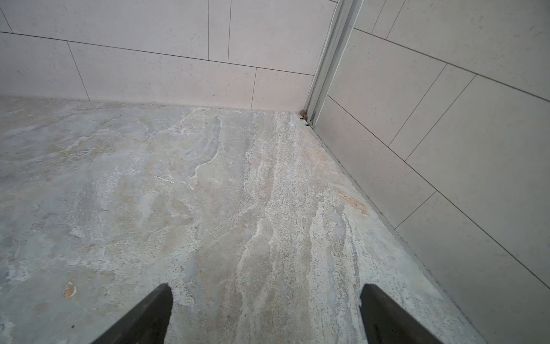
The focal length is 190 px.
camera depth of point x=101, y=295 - 15.1 cm
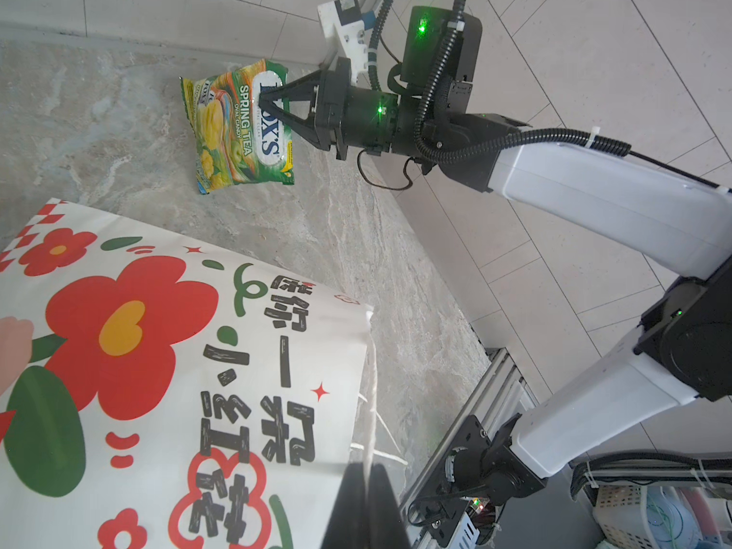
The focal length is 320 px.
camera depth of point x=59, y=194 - 34.4 cm
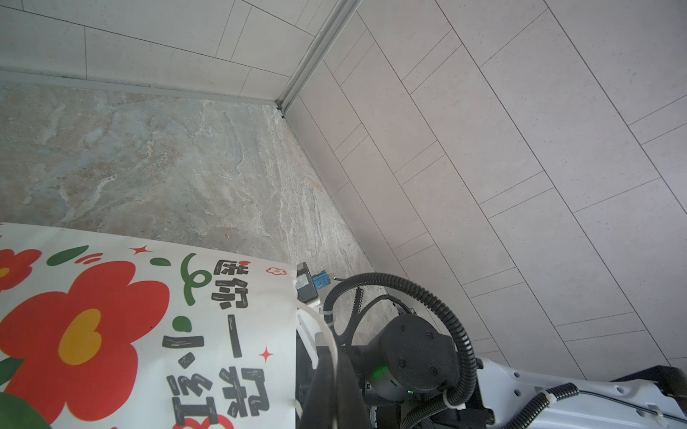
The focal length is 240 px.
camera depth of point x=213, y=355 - 11.4 cm
